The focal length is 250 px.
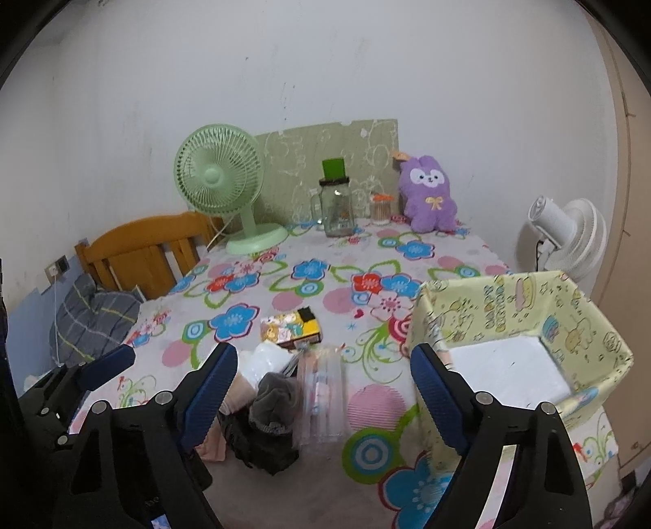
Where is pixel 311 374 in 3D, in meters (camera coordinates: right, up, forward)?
(-0.011, -0.087, 0.219)

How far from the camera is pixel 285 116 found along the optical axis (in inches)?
22.58

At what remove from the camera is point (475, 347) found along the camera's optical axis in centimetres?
23.9

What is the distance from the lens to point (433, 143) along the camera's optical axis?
0.571 m

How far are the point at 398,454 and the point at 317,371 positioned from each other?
10.9 cm

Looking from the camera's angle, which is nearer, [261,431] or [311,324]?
[261,431]

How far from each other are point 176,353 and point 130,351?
0.617 feet

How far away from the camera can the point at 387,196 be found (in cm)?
57.5

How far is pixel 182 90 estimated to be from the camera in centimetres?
51.8

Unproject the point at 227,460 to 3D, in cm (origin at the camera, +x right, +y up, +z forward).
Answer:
(-9.1, -17.2, 17.9)

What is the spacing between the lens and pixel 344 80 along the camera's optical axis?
508mm

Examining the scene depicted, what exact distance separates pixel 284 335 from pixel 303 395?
0.107 metres

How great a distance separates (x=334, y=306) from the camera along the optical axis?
0.370 metres

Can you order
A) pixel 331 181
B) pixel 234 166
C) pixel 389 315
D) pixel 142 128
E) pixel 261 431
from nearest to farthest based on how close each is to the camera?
pixel 261 431
pixel 389 315
pixel 234 166
pixel 331 181
pixel 142 128

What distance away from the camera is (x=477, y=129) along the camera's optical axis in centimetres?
52.2

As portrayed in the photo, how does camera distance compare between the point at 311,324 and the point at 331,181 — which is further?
the point at 331,181

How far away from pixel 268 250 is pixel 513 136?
80.1 cm
